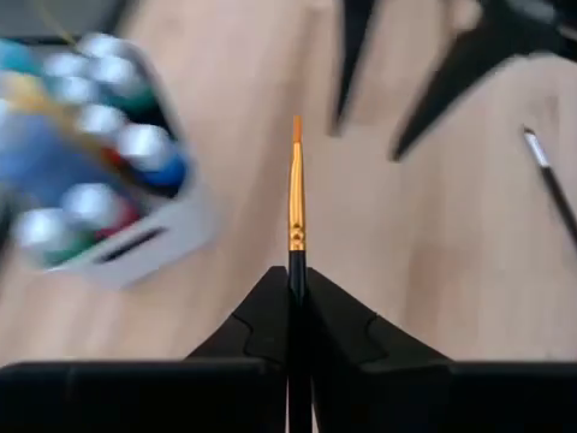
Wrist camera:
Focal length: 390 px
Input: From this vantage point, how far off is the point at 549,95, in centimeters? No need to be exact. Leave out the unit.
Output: 33
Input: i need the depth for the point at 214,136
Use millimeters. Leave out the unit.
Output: 385
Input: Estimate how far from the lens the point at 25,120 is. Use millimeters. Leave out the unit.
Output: 230
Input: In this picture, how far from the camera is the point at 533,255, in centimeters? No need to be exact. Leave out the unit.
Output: 28
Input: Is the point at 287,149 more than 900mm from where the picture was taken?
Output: Nope.
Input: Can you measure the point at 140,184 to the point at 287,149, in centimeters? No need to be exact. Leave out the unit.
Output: 14
